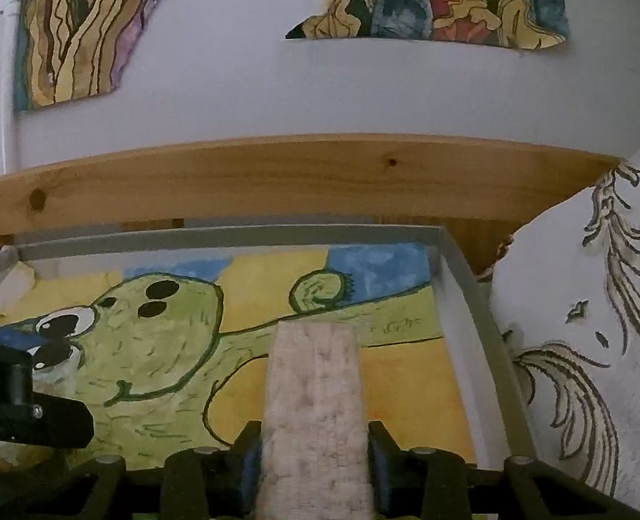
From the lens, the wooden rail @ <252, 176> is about 30.4 cm away.
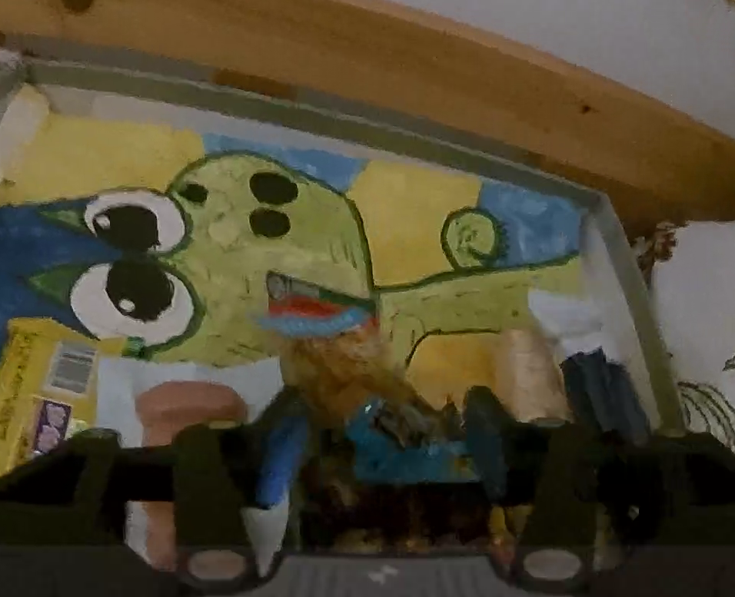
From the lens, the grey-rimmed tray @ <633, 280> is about 28.4 cm away.
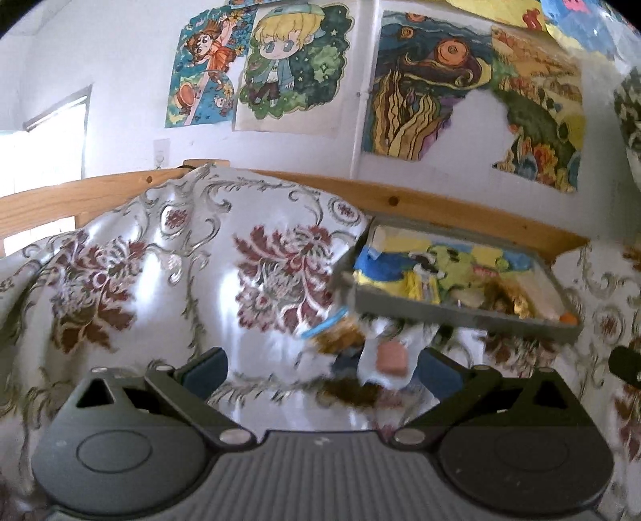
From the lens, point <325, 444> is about 5.8 cm away.
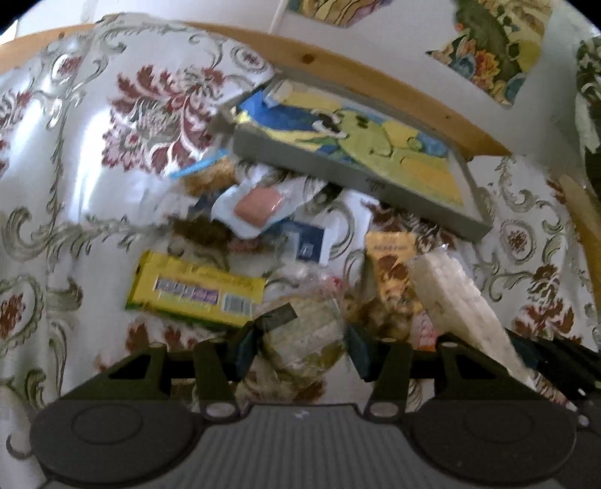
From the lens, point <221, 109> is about 30.2 cm away.
